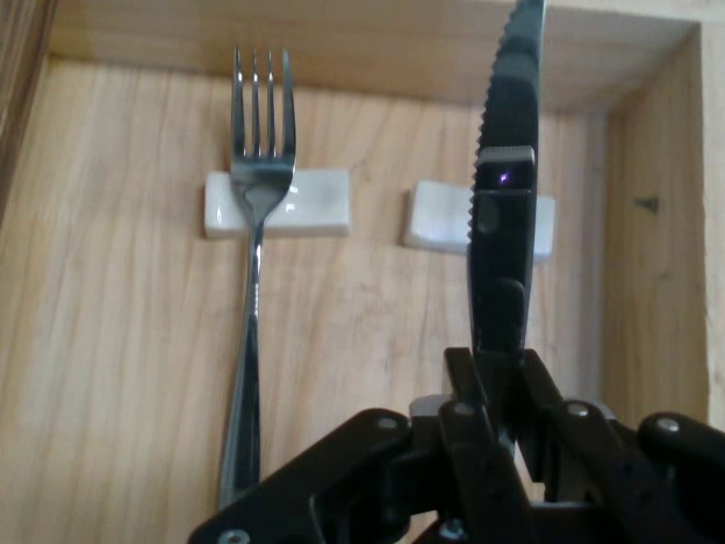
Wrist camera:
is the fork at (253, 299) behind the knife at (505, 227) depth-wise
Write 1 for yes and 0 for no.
1
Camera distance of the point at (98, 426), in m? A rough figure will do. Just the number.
0.34
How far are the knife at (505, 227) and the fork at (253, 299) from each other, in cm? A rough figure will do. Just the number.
20
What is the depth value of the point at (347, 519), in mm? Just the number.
123
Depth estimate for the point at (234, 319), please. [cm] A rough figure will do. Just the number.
36
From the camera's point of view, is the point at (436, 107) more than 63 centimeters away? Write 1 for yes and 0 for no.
0
